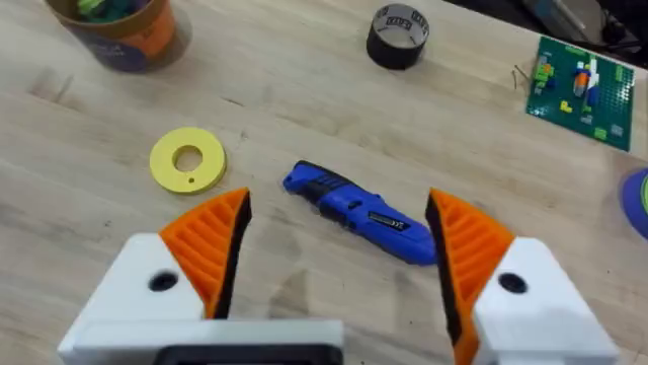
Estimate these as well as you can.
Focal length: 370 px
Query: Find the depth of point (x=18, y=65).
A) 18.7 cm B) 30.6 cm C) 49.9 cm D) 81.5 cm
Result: C) 49.9 cm
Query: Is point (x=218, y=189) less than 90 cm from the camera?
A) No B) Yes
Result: B) Yes
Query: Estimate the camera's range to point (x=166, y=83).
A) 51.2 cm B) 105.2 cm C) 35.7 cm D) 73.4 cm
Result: A) 51.2 cm
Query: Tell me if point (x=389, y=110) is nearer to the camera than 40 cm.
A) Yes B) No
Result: B) No
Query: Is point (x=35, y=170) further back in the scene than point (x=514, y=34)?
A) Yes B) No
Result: B) No
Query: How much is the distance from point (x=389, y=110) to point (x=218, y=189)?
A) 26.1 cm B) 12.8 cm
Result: A) 26.1 cm
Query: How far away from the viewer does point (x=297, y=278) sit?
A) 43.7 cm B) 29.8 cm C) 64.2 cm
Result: A) 43.7 cm
